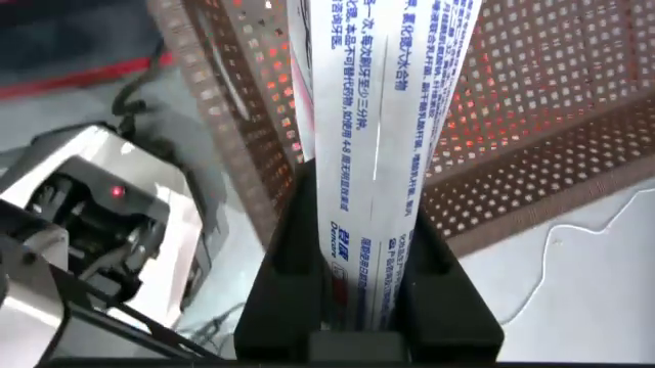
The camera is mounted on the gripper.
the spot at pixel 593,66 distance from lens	30 cm
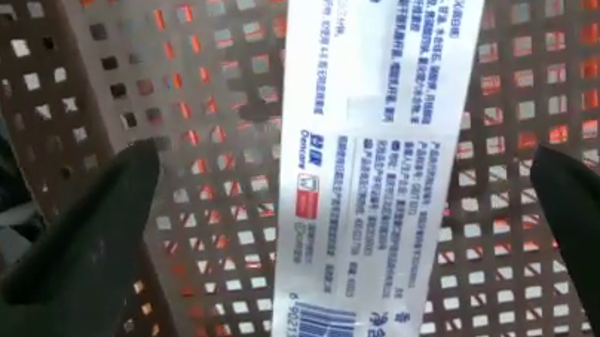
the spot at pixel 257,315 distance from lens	21 cm
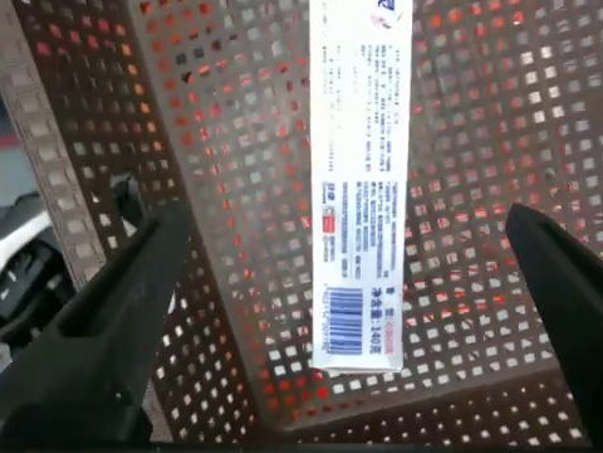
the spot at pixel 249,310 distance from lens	26 cm
